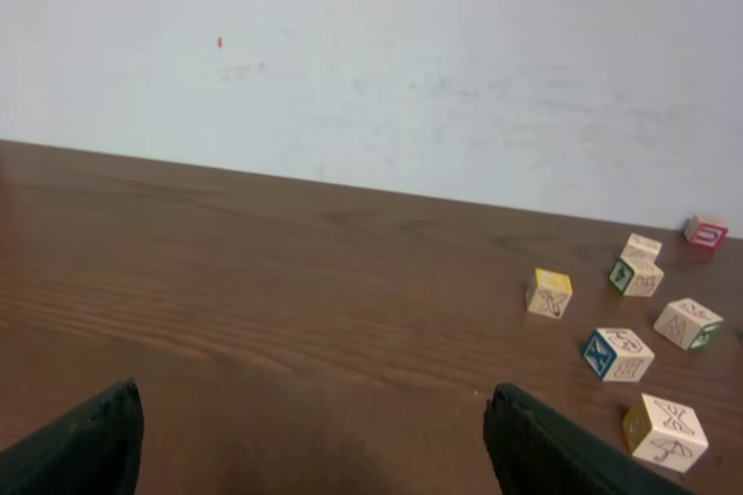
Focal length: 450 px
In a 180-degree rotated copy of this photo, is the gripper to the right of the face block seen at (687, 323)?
Yes

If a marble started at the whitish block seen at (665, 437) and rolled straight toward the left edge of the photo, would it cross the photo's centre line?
Yes

